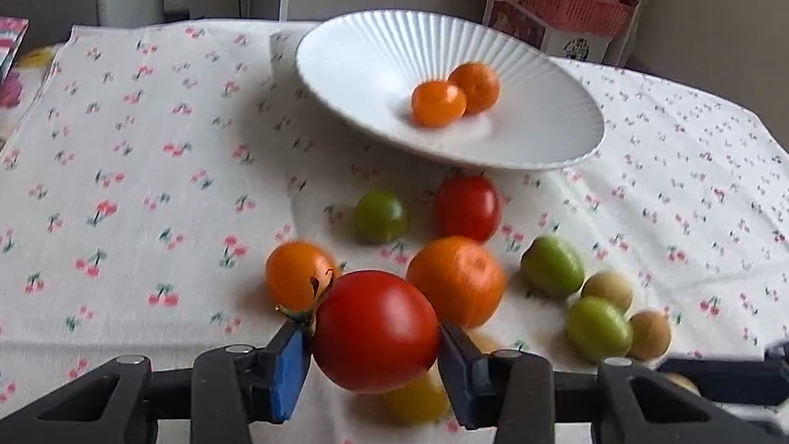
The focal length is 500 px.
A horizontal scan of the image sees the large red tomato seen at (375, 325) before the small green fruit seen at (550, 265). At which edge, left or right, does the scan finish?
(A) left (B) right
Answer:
(B) right
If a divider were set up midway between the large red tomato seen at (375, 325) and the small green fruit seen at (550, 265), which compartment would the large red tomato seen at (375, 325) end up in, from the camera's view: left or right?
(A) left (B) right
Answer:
(A) left
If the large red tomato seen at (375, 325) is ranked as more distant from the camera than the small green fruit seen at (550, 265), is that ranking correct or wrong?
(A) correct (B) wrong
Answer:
(B) wrong
